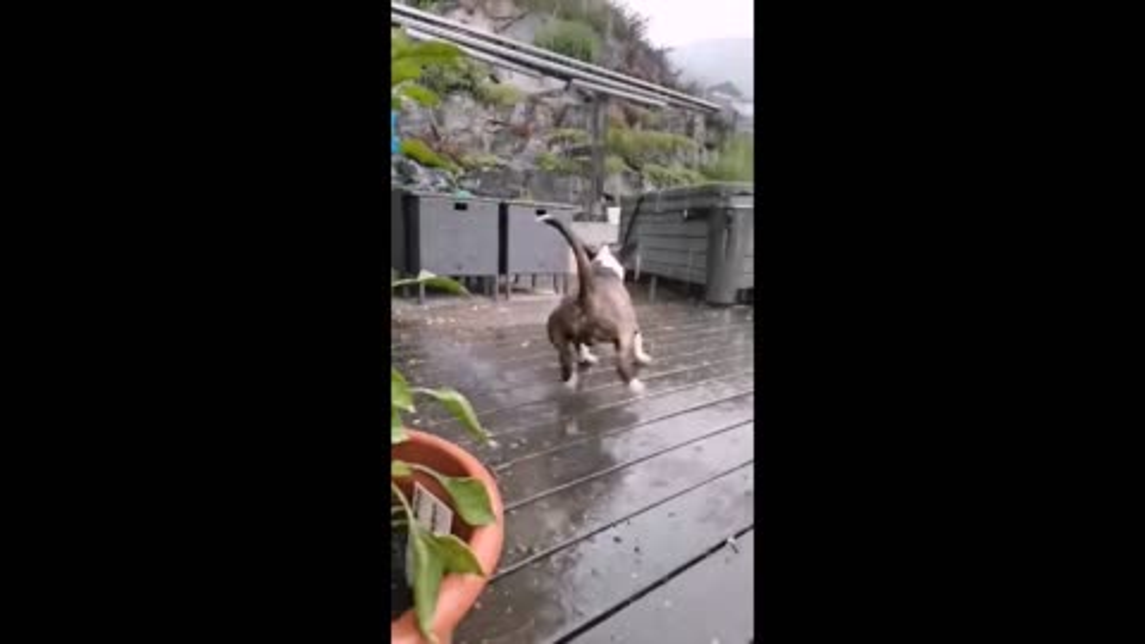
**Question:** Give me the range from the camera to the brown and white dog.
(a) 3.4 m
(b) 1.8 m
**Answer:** a

